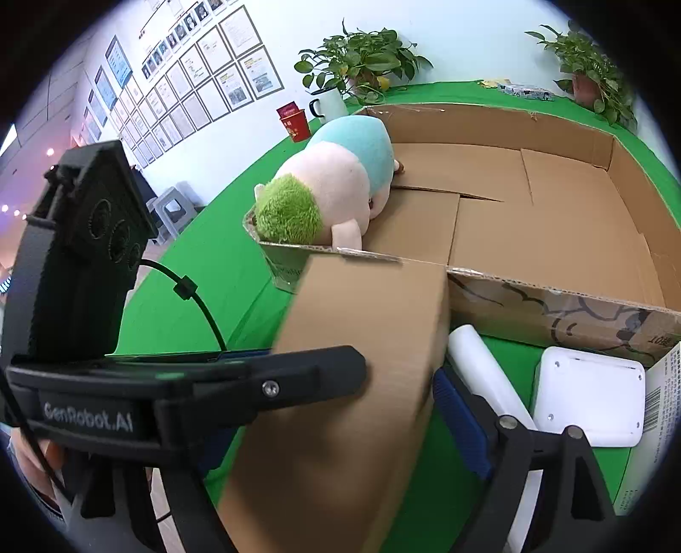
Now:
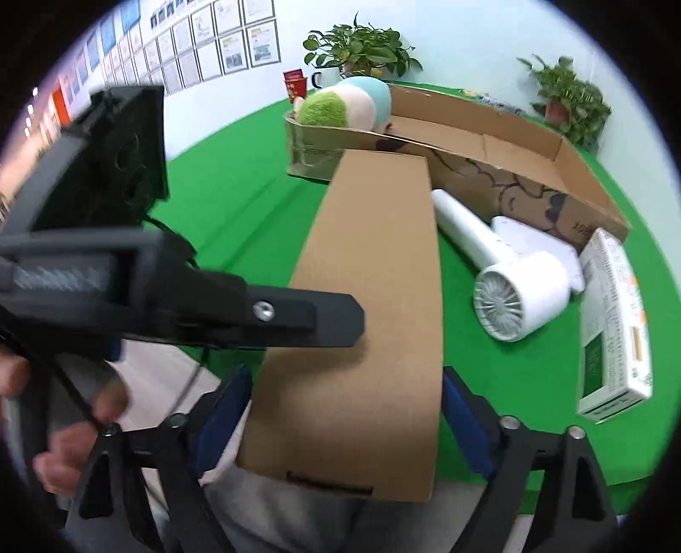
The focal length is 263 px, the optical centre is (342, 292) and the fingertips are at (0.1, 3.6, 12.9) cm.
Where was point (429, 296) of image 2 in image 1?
out of view
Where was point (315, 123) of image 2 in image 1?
[275, 237]
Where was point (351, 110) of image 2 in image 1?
[323, 198]
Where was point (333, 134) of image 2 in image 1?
[298, 252]
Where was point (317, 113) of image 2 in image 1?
[273, 222]
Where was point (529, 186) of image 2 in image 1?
[599, 309]
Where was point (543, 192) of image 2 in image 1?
[620, 313]
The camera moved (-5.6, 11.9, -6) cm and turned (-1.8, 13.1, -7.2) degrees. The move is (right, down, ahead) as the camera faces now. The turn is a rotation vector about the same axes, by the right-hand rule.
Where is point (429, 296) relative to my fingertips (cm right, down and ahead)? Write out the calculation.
In image 1: out of view, so can't triangulate
Depth ~ 12.7 cm
Right of the camera ~ 4.4 cm
Down from the camera ~ 0.2 cm
From the fingertips = (right, down, depth) - fingertips = (4.4, 0.2, 12.7) - (0.1, 3.6, 12.9) = (4.3, -3.4, -0.2) cm
Between the fingers? no
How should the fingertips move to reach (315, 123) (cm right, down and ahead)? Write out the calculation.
In image 1: (275, 237)
Lens distortion: noticeable, but triangulation still works here
Without the rotation = (275, 237) rotated by (1.8, -13.1, 7.2) degrees = (214, 210)
Disparity in x = 214 - 315 = -101 px
Pixels from centre = 214 - 342 = -128 px
Depth = (focal length * move right - pixels from centre * move ahead) / disparity = (263 * (-5.6) - (-128) * (-6)) / (-101) = (-1472.8 - 768) / (-101) = -2240.8 / (-101) = 22.2 cm
Right of the camera ~ -2.7 cm
Down from the camera ~ -17.0 cm
From the fingertips = (right, down, depth) - fingertips = (-2.7, -17.0, 22.2) - (0.1, 3.6, 12.9) = (-2.8, -20.6, 9.3) cm
Between the fingers? no
